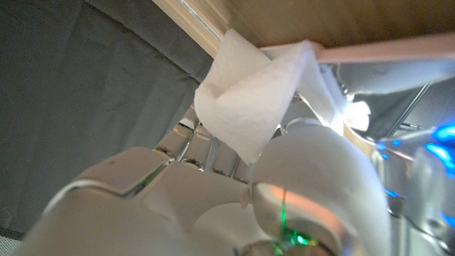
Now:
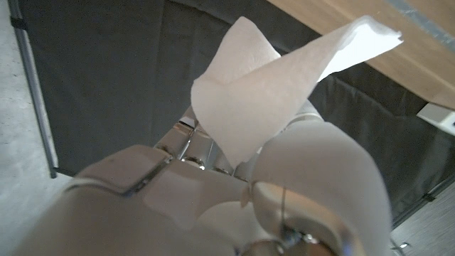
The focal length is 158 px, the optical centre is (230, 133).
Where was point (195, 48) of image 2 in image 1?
[115, 61]
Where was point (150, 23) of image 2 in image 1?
[58, 16]
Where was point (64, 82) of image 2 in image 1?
out of view
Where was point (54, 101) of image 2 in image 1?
out of view
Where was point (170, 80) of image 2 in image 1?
[76, 84]
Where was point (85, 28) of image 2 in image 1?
out of view
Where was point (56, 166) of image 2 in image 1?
out of view
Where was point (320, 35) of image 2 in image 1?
hidden
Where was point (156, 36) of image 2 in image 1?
[65, 33]
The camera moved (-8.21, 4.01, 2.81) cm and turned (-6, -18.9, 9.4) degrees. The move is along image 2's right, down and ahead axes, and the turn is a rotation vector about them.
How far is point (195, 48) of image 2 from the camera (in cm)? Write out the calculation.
Same point in image 1: (115, 61)
Lens distortion: small, but non-square pixels can throw off triangulation
Depth by eye ≈ 43.9 cm
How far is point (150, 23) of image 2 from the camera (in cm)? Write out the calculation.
Same point in image 1: (58, 16)
Lens distortion: small, but non-square pixels can throw off triangulation
Depth by eye ≈ 42.0 cm
